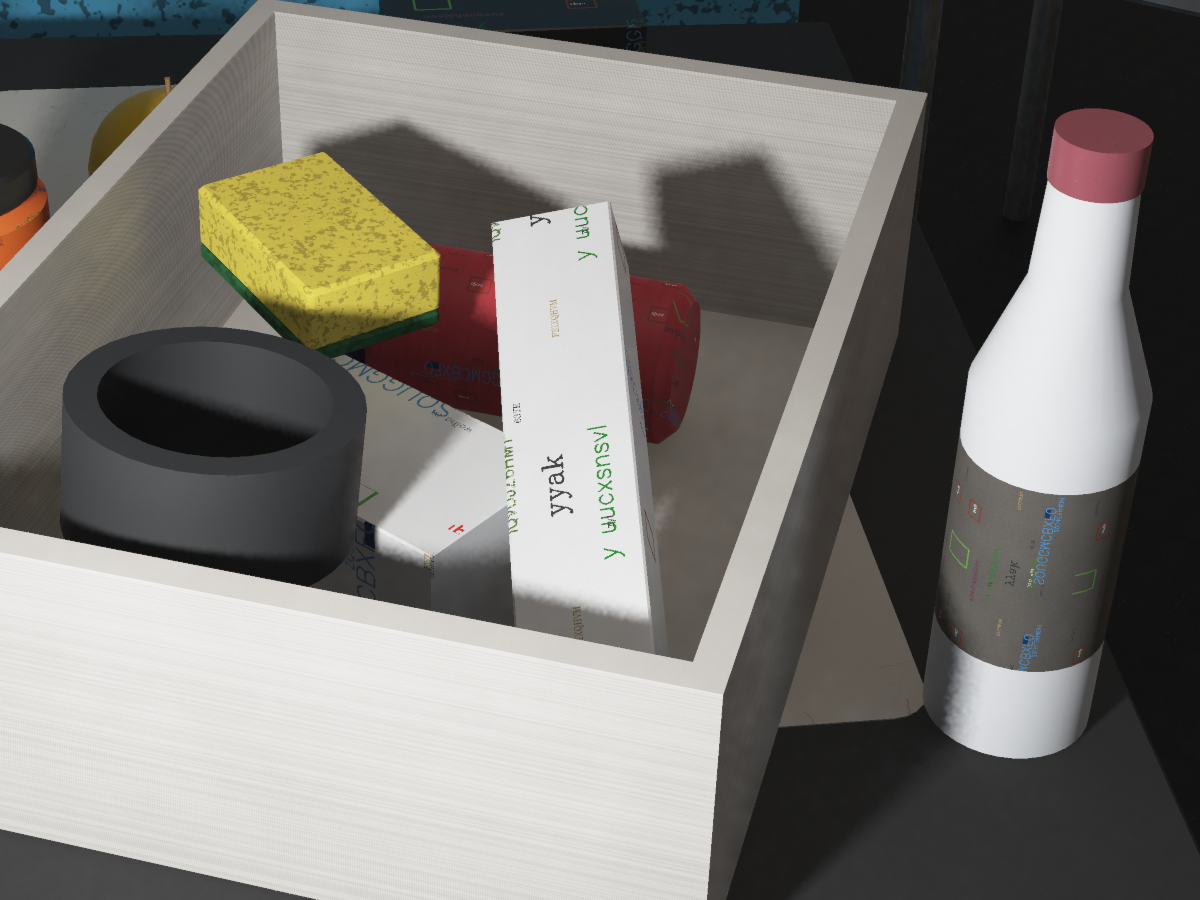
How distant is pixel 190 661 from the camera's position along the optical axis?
0.704 metres

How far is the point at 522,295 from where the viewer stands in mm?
817

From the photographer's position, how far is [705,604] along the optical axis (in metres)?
0.875

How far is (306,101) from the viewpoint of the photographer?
41.02 inches

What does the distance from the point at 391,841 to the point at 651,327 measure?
0.274 meters

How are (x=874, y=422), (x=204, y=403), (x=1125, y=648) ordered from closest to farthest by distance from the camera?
(x=204, y=403), (x=874, y=422), (x=1125, y=648)

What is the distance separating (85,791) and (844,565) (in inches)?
12.22

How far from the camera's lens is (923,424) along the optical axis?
985 mm

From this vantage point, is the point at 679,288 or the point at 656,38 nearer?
the point at 679,288

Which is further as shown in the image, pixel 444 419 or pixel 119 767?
pixel 444 419

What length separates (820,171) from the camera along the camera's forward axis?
994mm

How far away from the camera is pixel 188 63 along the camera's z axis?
1.247 metres

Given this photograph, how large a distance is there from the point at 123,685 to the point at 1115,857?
33.3cm

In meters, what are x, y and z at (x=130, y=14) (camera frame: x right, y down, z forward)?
(-0.285, -0.264, 1.403)

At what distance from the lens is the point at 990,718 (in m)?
0.806

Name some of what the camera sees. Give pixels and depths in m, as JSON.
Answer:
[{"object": "bottle", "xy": [1047, 463], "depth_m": 0.742}]

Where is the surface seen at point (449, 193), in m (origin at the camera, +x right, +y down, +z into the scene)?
(-0.068, -0.116, 1.049)

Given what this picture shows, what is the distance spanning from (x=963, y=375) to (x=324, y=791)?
1.344ft
